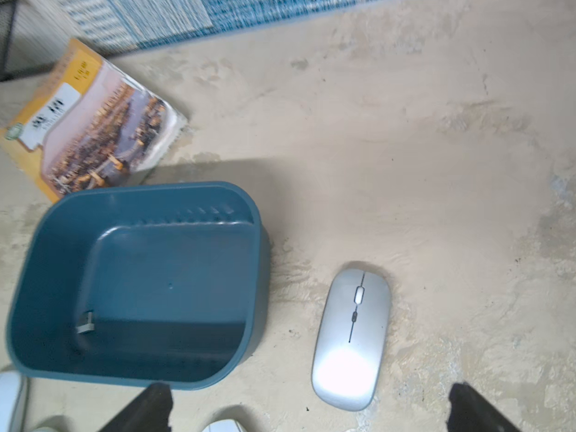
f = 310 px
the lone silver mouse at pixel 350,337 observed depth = 26.3 cm
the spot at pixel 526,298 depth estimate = 25.3 cm
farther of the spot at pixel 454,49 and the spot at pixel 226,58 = The spot at pixel 226,58
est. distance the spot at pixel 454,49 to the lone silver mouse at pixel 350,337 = 32.2 cm
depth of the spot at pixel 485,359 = 24.7 cm
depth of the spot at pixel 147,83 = 46.8 cm
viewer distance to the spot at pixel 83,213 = 36.0 cm
